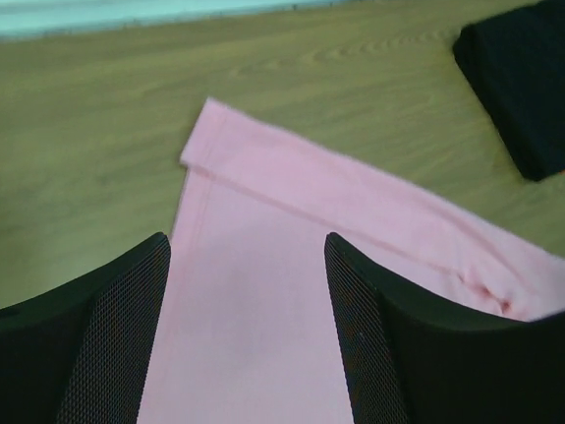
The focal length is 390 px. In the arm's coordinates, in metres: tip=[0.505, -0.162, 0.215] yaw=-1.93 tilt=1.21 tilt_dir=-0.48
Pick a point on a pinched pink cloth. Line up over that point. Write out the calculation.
Pinched pink cloth: at (246, 347)
Where the gripper would land: (184, 277)
Error right in the image ≈ 0.056 m
Error up in the image ≈ -0.058 m
Image right, in the arm's axes = (cos(yaw), sin(yaw)) = (cos(-1.93), sin(-1.93)) = (-0.352, -0.936)
Image up, in the arm's axes = (-sin(yaw), cos(yaw)) = (0.936, -0.352)
Move = error right * image right + error up * image up = 0.056 * (-0.352, -0.936) + (-0.058) * (0.936, -0.352) = (-0.074, -0.032) m
Target = tip + move = (0.505, -0.162) + (-0.074, -0.032) = (0.431, -0.194) m
Length of the move = sqrt((-0.074)^2 + (-0.032)^2) = 0.081 m
Lined up already (within 0.02 m)? 0.081 >= 0.02, so no
